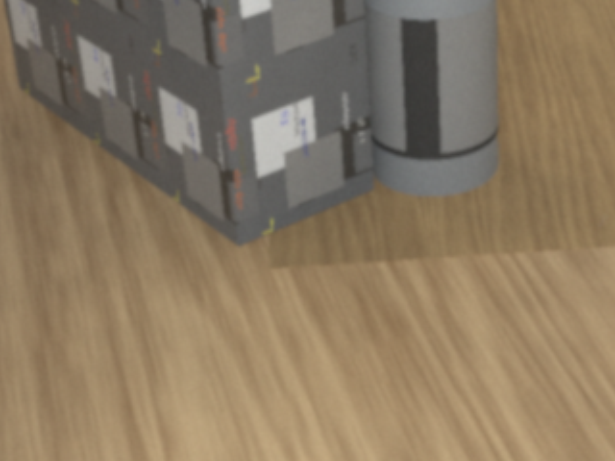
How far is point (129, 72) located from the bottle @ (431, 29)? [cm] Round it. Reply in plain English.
The segment joining point (129, 72) and the bottle @ (431, 29) has a length of 11 centimetres.
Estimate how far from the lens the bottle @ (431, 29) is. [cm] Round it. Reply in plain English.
The z-distance from the camera to the bottle @ (431, 29) is 56 centimetres.
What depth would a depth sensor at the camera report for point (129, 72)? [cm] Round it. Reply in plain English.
The range from the camera to point (129, 72) is 60 centimetres.
